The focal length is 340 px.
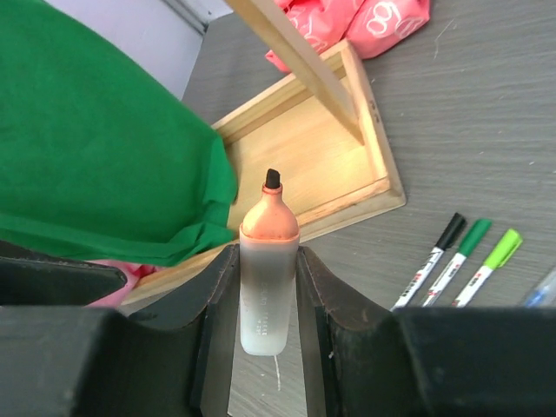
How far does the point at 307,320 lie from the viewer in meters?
0.090

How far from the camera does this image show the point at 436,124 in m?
0.397

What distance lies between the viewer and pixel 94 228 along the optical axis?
417 millimetres

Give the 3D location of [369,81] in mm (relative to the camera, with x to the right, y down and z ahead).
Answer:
(134, -183, 473)

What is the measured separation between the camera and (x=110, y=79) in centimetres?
41.0

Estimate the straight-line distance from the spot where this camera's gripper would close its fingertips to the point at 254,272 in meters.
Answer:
0.014

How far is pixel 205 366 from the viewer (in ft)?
0.224

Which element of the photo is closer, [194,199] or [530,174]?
[530,174]

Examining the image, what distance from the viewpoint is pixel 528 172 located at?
32.8 centimetres

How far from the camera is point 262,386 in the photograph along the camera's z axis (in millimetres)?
436

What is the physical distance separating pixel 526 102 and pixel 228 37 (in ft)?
1.924

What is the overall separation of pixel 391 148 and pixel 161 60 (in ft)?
2.047

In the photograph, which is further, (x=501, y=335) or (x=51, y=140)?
(x=51, y=140)

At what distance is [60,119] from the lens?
0.370 metres

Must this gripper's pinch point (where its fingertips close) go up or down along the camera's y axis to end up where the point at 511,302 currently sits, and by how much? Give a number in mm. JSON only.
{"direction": "down", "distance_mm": 64}

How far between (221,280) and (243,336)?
0.257 feet

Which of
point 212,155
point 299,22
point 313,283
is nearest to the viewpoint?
point 313,283

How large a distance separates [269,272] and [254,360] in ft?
1.187

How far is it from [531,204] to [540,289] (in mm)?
80

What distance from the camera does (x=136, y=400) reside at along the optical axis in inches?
1.72

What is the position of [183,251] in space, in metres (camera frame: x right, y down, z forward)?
(-0.134, 0.058, 0.511)

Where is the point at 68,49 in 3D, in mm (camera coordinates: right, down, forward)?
(-225, -179, 370)

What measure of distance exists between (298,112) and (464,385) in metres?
0.530

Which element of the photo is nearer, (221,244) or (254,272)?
(254,272)

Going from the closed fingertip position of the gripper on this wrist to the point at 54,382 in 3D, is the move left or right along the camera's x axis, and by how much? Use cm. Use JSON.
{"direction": "left", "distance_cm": 1.7}

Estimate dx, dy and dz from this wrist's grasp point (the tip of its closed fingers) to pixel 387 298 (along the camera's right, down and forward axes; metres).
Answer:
(0.128, 0.077, 0.225)

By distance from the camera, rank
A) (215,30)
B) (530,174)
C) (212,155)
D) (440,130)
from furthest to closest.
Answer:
(215,30), (212,155), (440,130), (530,174)
